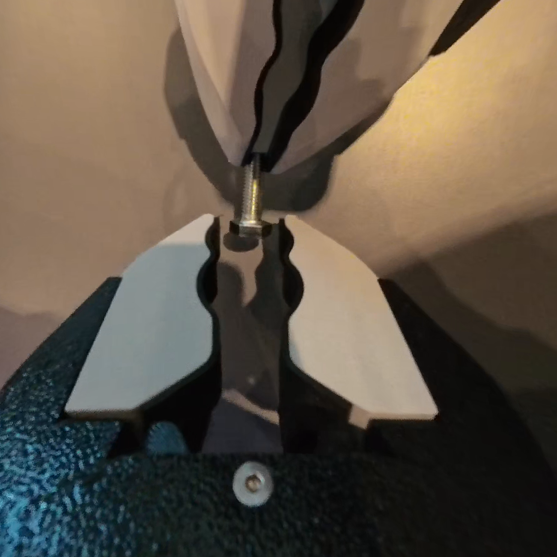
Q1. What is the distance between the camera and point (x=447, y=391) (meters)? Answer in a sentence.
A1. The depth of point (x=447, y=391) is 0.072 m.

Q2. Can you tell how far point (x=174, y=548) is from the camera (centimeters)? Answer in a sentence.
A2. Point (x=174, y=548) has a depth from the camera of 4.6 cm.

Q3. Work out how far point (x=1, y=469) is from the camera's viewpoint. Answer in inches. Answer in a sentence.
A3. In camera coordinates, point (x=1, y=469) has a depth of 2.1 in.

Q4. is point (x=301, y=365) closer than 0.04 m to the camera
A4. No

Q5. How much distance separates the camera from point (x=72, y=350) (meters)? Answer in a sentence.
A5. The camera sees point (x=72, y=350) at a depth of 0.072 m.

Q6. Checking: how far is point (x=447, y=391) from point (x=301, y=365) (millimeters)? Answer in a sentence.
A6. The distance from point (x=447, y=391) to point (x=301, y=365) is 28 mm.

